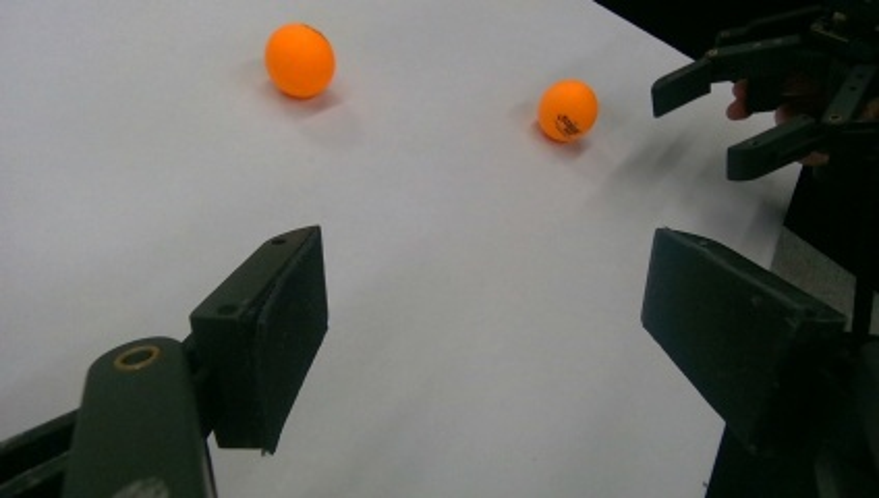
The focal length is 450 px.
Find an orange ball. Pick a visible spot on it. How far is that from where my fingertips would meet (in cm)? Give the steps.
Where the fingertips would meet: at (479, 257), depth ≈ 11.2 cm
Orange ball: at (301, 59), depth ≈ 25.2 cm
Ahead = object depth - fingertip depth = 25.2 - 11.2 = 14.0 cm
Right of the fingertips ≈ -8.7 cm
Down from the fingertips ≈ -10.9 cm
Straight-line distance = √(ahead² + right² + down²) = √(14.0² + (-8.7)² + (-10.9)²) = 19.8 cm
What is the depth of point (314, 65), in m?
0.255
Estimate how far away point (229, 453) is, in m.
0.160
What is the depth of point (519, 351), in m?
0.215
